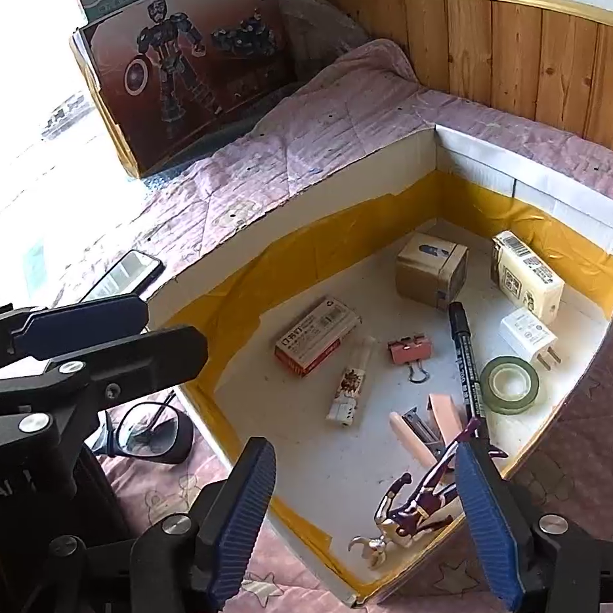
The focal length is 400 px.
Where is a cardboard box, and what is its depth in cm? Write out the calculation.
Pixel: (431, 264)
Edge pixels: (419, 301), (441, 238)
Size in pixels = sqrt((441 - 419)**2 + (301 - 238)**2) = 67 px
Real size ~ 5.9 cm
Distance from the camera = focal length * real size / size in pixels = 400 * 5.9 / 67 = 35.2 cm
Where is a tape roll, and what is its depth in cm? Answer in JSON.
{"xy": [508, 377], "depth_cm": 30.4}
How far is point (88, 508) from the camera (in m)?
0.203
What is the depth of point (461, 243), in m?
0.399
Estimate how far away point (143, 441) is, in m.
0.307
